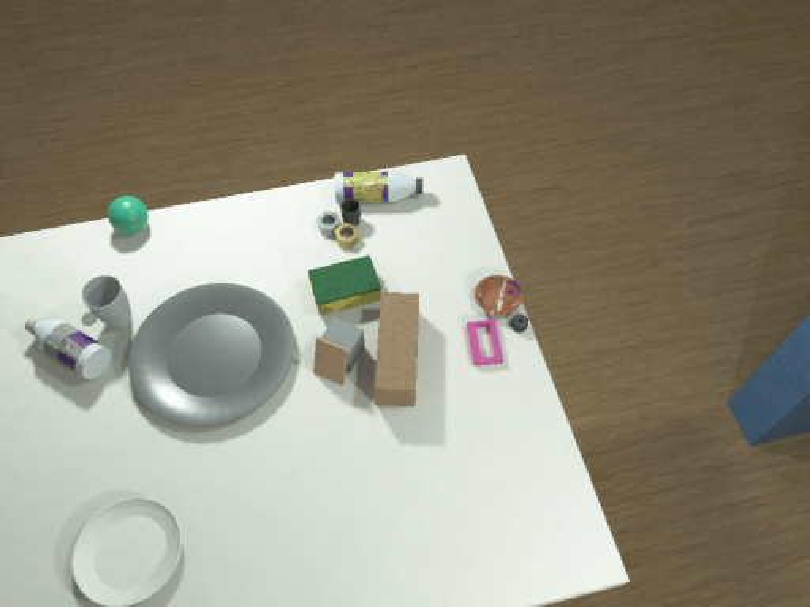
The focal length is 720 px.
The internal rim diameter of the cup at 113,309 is 5.8 cm.
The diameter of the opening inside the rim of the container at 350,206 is 3.1 cm.
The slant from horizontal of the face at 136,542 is 0 deg.
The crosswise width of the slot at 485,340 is 2.3 cm.
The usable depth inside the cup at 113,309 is 8.7 cm.
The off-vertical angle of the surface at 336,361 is 20 deg.
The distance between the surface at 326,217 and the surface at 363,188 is 8.2 cm.
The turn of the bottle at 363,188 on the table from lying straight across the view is 2 deg.
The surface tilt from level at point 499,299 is 0 deg.
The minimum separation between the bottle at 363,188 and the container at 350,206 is 1.2 cm.
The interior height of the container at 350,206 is 3.5 cm.
